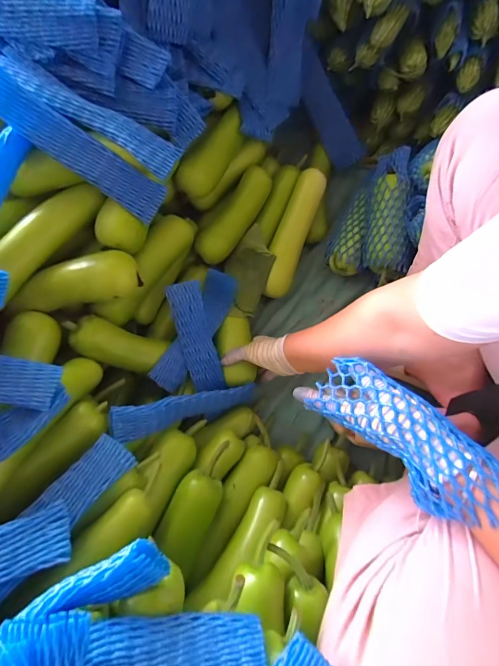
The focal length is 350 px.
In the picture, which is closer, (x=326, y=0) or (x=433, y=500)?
(x=433, y=500)

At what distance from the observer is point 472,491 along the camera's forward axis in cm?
31.5

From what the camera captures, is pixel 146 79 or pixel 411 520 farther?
pixel 146 79

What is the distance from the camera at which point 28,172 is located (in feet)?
1.53

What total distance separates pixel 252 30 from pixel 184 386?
0.58 m

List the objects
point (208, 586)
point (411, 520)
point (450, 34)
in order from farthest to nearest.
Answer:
point (450, 34)
point (208, 586)
point (411, 520)

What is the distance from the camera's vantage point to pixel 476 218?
1.366 ft

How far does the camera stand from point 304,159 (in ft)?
2.27

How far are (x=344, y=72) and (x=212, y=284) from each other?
452 mm

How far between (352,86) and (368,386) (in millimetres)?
590

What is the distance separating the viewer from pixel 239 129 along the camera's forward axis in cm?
60.3

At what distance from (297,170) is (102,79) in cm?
36.3

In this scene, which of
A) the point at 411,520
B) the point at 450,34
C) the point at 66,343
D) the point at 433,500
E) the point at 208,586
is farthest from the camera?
the point at 450,34

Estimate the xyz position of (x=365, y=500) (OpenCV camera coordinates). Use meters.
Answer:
(0.155, 0.223, 0.470)

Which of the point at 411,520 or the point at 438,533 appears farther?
the point at 411,520

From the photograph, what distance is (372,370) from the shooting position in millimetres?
384

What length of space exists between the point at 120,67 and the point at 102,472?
1.725 ft

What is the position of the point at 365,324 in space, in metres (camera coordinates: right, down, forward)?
(0.131, -0.010, 0.400)

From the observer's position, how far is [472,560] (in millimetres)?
324

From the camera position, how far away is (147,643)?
290mm

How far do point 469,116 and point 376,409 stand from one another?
1.199 ft

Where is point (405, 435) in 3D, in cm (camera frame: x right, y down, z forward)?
(15.4, 10.1, 34.6)

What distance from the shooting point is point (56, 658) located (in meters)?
0.25
